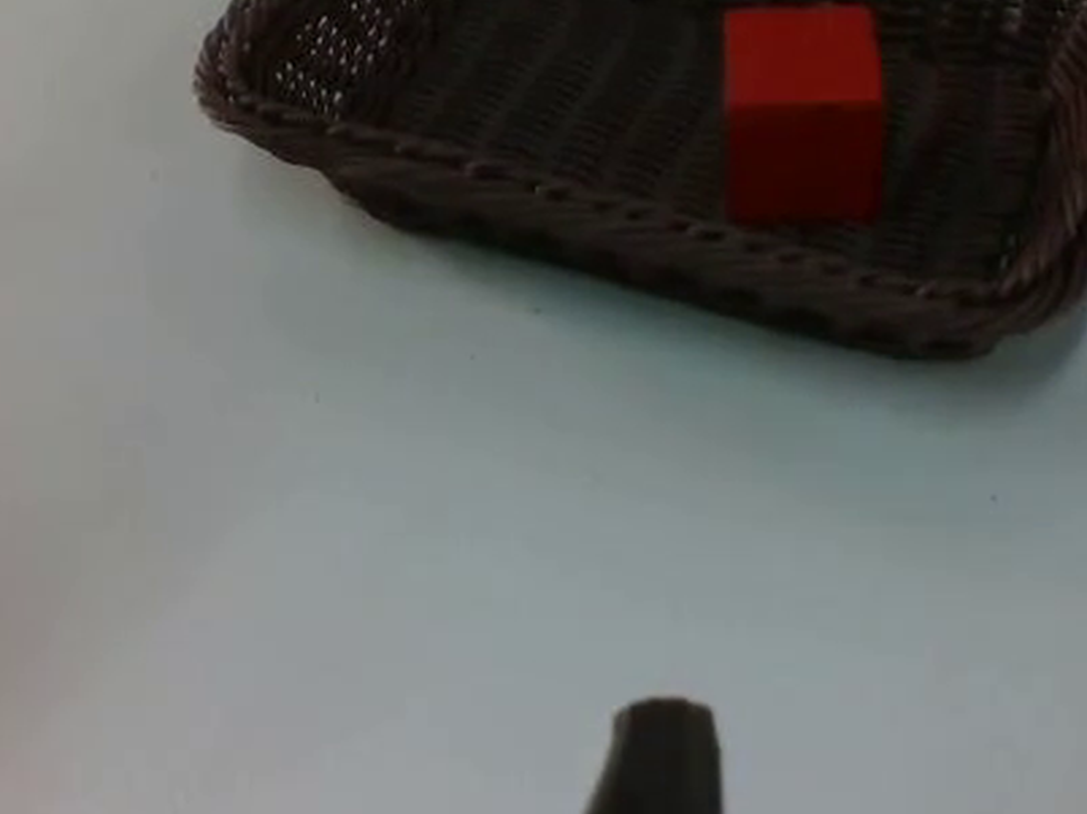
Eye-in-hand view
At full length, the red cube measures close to 67 mm.
